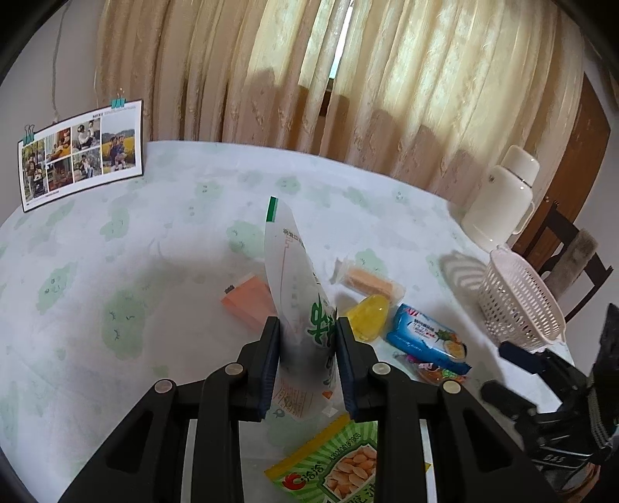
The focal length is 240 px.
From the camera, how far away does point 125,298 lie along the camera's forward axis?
0.17 metres

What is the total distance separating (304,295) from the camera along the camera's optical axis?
0.11 meters

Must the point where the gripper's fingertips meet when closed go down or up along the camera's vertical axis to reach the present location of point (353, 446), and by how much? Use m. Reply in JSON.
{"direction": "down", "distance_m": 0.092}

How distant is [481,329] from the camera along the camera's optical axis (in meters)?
0.25

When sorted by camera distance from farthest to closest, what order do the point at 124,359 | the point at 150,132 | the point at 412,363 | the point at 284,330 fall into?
1. the point at 150,132
2. the point at 412,363
3. the point at 124,359
4. the point at 284,330

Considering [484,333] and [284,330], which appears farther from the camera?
[484,333]

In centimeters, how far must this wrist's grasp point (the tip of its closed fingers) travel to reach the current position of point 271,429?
8.5

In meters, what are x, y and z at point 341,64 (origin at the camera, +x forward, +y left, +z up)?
(0.611, -0.117, 0.689)

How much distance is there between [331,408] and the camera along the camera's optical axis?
15.5 cm

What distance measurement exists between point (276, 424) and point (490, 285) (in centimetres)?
29.4

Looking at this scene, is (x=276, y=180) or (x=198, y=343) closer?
(x=198, y=343)

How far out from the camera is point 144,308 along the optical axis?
174 millimetres

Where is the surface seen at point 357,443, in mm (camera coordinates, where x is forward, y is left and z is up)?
(128, -34, -125)

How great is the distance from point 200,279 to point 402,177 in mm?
942

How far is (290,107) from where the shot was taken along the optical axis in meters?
0.70

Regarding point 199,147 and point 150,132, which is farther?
point 150,132

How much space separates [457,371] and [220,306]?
0.23m

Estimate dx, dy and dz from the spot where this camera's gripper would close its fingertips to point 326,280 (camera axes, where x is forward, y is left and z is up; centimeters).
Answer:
(12.3, -2.0, 1.6)

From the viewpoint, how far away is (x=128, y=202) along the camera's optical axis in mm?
269

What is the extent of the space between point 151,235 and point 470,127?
1203 mm

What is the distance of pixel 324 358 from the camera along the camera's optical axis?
11.0cm

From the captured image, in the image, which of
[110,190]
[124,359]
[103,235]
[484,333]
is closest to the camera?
[124,359]

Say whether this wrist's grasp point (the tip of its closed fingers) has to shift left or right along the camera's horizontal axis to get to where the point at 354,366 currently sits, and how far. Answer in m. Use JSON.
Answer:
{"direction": "right", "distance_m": 0.017}

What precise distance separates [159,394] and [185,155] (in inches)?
17.90

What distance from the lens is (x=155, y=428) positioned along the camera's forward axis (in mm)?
45

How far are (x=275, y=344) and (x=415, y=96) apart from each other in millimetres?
949

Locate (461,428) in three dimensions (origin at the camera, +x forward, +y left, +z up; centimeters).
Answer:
(4.5, -4.5, -4.8)
